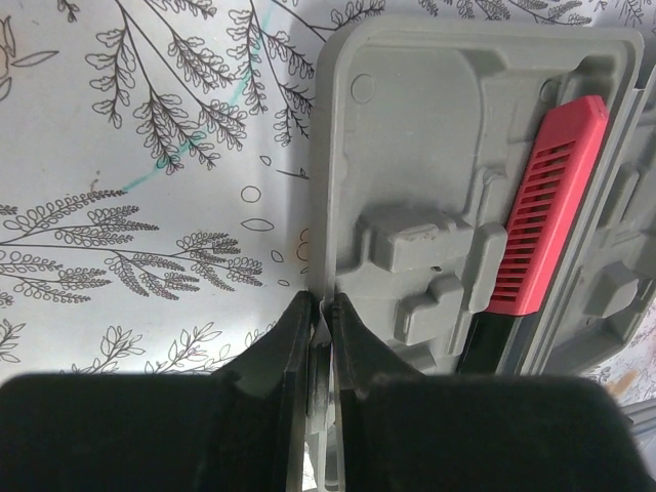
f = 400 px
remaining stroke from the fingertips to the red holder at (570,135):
45 mm
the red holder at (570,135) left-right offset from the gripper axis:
93 mm to the right
